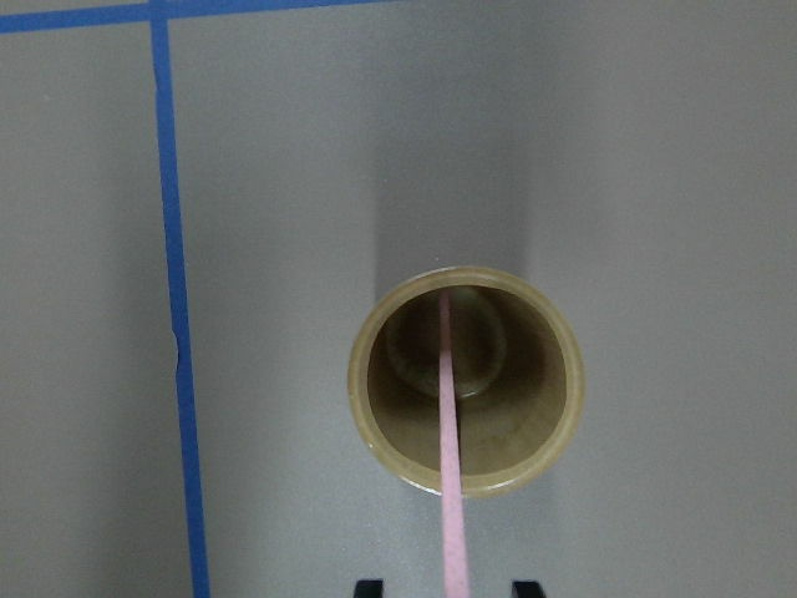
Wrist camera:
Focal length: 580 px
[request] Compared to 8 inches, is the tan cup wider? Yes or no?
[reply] No.
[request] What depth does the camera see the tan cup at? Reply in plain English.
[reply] Looks like 8 inches.
